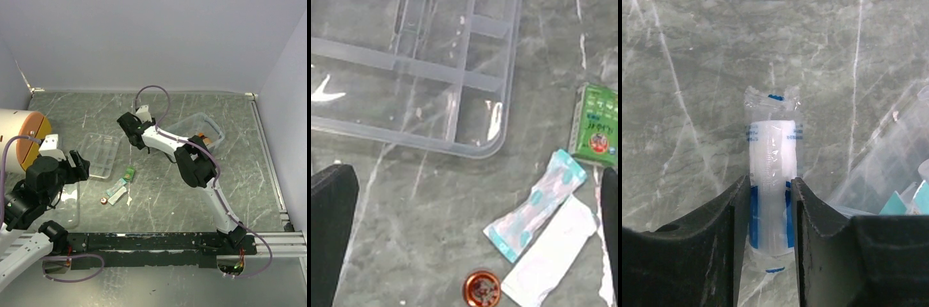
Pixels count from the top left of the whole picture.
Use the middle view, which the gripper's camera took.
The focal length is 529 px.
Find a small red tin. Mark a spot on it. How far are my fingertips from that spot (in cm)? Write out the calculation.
Where the fingertips would meet: pixel (502, 181), depth: about 14.9 cm
Small red tin: pixel (482, 290), depth: about 35.7 cm
Forward = object depth - fingertip depth = 35.7 - 14.9 = 20.8 cm
Right of the fingertips: about -1.2 cm
Down from the fingertips: about 10.0 cm
Total distance = sqrt(forward^2 + right^2 + down^2) = sqrt(20.8^2 + (-1.2)^2 + 10.0^2) = 23.1 cm
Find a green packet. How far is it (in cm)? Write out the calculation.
Location: (602, 123)
Edges: (591, 162), (603, 87)
Span in the image = sqrt((603 - 591)^2 + (162 - 87)^2) = 76 px
True span: about 6.0 cm
Depth = focal length * true span / span in the image = 529 * 6.0 / 76 = 41.8 cm
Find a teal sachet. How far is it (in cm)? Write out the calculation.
Location: (536, 204)
Edges: (497, 248), (576, 162)
Span in the image = sqrt((576 - 497)^2 + (248 - 162)^2) = 117 px
True span: about 8.6 cm
Depth = focal length * true span / span in the image = 529 * 8.6 / 117 = 38.9 cm
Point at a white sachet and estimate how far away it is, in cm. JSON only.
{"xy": [551, 253], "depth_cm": 37.6}
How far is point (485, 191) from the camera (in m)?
0.381
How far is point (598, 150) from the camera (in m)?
0.391
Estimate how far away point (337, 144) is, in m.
0.363
